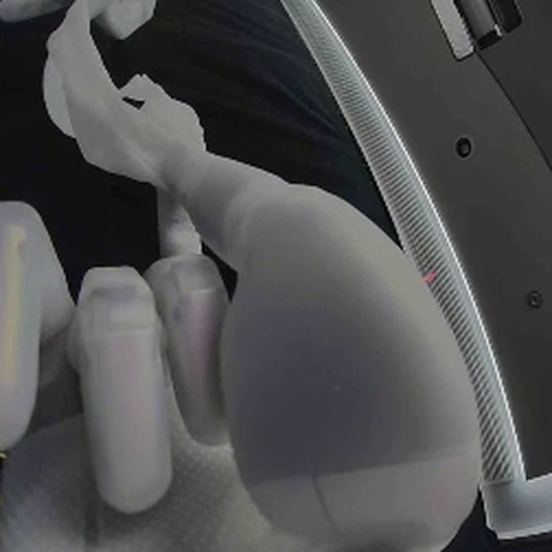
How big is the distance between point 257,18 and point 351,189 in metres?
1.11

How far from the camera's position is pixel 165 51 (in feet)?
3.18

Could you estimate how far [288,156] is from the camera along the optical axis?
46.94 inches

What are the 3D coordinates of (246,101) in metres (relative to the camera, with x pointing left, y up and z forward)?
(0.118, 0.593, 1.159)

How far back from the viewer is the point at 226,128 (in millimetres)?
1022

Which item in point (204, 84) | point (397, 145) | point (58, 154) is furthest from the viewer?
point (397, 145)

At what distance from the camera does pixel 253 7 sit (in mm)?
1635

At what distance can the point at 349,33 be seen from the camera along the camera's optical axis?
157.5 cm

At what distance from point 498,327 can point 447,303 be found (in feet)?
0.82

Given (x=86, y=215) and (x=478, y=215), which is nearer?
(x=86, y=215)

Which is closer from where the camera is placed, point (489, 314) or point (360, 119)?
point (489, 314)

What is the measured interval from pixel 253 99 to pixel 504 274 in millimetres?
1259

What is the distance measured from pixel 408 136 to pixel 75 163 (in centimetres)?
147.1

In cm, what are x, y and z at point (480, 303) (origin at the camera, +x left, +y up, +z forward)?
(-92.5, -11.5, 117.0)

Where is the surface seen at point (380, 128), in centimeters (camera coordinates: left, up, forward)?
(-59.2, 64.5, 151.0)

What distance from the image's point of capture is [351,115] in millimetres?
1657

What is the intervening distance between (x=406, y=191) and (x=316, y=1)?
4.318ft

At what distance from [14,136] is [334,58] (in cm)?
180.5

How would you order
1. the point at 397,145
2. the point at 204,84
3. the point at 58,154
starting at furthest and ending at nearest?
the point at 397,145 → the point at 204,84 → the point at 58,154

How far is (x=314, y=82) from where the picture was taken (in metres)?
1.67

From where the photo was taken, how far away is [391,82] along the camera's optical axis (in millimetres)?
1411

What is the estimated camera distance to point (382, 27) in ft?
4.55
